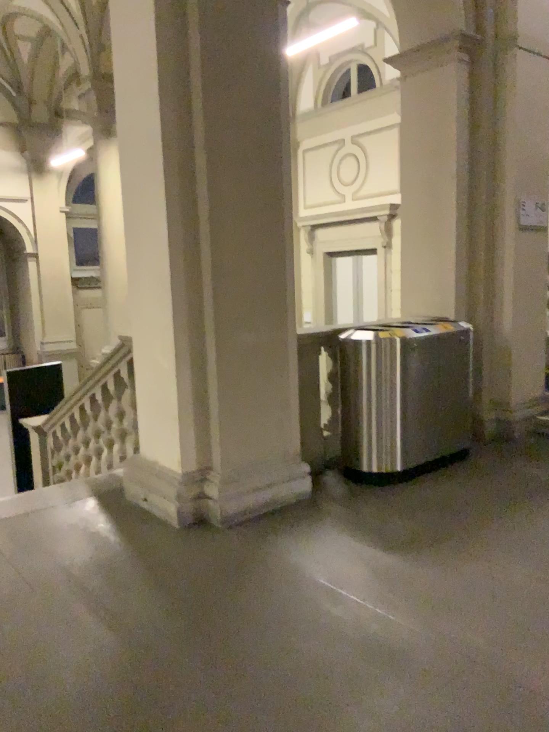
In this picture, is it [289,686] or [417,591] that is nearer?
[289,686]

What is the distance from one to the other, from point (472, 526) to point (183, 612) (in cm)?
168

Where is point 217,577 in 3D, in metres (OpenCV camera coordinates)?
(-0.26, 1.03, 2.87)

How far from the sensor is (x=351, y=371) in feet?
13.3

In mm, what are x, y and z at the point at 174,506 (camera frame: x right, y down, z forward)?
(-565, 847, 3488)

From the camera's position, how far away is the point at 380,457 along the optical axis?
3959mm

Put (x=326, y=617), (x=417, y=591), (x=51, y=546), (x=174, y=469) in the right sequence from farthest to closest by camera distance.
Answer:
(x=174, y=469) > (x=51, y=546) > (x=417, y=591) > (x=326, y=617)

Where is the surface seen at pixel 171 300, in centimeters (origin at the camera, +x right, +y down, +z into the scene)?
(-57, -32, 343)

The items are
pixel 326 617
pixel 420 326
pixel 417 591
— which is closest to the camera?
pixel 326 617

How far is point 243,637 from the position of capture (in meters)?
2.38

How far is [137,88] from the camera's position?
134 inches

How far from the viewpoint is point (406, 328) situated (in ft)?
13.2

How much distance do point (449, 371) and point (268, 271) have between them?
155cm

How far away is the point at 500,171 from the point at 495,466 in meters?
2.32

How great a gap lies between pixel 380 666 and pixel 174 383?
1.88 meters

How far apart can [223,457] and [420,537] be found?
46.4 inches

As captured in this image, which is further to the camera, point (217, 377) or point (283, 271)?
point (283, 271)

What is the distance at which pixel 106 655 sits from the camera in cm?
229

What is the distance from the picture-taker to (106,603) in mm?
2662

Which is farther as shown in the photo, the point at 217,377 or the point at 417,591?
the point at 217,377

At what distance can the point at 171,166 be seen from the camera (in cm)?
335

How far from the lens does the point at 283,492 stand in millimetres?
3713

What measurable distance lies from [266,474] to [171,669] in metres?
1.59
